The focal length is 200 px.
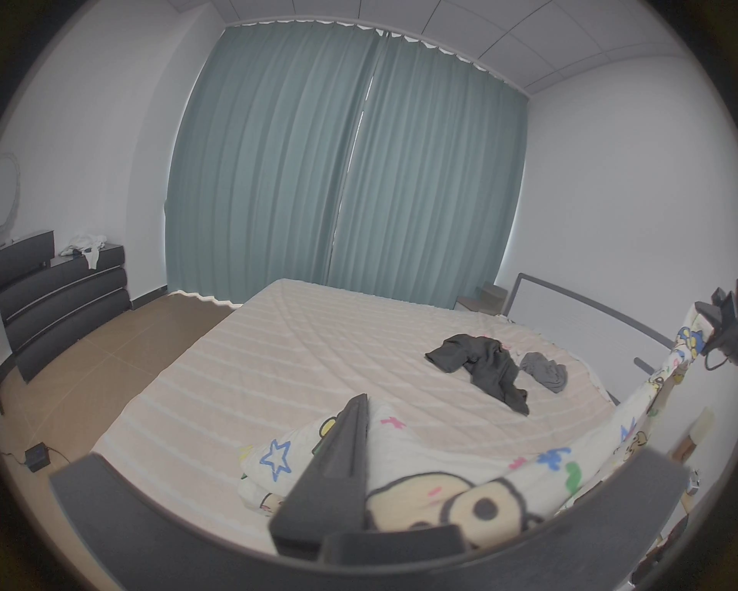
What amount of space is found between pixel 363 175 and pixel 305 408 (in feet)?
5.18

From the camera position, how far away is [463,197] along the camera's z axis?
5.208ft

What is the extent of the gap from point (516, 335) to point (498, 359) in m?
0.58

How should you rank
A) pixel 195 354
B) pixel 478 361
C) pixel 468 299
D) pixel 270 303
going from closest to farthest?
pixel 195 354
pixel 478 361
pixel 270 303
pixel 468 299

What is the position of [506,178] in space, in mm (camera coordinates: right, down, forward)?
(1380, -1158, 1562)

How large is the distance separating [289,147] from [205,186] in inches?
31.94

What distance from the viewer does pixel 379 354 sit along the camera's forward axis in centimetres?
77.0

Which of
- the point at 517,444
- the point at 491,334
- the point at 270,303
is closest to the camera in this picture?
the point at 517,444

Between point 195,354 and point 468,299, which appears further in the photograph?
point 468,299

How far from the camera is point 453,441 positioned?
1.374 ft

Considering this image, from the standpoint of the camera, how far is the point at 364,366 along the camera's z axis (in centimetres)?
67.4

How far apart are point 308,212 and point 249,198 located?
0.52m

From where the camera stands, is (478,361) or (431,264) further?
(431,264)

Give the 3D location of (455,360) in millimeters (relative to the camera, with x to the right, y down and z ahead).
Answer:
(358, 272, 758)

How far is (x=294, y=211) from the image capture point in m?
1.46

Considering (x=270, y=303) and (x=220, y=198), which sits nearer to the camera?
(x=270, y=303)

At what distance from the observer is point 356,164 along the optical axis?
4.592 ft

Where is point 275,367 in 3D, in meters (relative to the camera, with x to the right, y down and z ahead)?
(-0.290, 0.228, 0.566)

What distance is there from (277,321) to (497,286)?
2.00 metres

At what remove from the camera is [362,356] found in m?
0.73

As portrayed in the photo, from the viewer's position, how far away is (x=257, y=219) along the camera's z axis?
4.743 feet

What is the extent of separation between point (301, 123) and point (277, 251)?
1.07 metres

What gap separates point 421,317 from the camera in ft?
4.09
